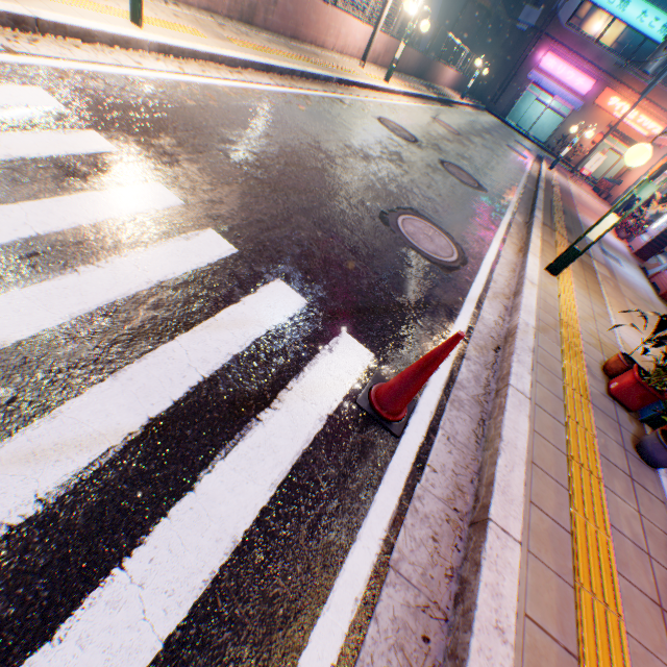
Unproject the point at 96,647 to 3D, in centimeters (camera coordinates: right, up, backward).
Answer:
(-84, -112, -119)

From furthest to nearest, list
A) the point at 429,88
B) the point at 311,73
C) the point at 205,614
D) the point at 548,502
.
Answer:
the point at 429,88, the point at 311,73, the point at 548,502, the point at 205,614

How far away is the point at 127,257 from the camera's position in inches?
92.4

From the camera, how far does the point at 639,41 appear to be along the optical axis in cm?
2497

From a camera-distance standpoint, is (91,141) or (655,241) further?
(655,241)

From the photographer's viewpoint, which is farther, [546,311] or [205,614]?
[546,311]

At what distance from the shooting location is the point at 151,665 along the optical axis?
1215 mm

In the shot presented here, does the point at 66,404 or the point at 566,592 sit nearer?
the point at 66,404

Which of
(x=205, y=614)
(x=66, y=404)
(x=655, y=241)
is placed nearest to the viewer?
(x=205, y=614)

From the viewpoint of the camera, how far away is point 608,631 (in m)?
1.84

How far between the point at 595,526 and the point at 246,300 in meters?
2.98

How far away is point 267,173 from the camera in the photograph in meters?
4.08

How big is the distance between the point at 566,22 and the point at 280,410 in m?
38.9

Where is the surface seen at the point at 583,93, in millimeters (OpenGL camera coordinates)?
(20383, 19617, -27234)

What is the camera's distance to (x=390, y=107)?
416 inches

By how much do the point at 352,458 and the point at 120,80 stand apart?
5.01 metres

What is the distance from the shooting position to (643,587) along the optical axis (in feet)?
7.11

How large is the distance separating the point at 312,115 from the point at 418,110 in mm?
8423

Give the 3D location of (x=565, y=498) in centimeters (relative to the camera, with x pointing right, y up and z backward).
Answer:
(165, -118, -238)

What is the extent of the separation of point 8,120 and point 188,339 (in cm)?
254

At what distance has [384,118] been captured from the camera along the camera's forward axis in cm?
912

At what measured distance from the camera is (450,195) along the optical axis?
703cm

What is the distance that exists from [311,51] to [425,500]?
39.3ft
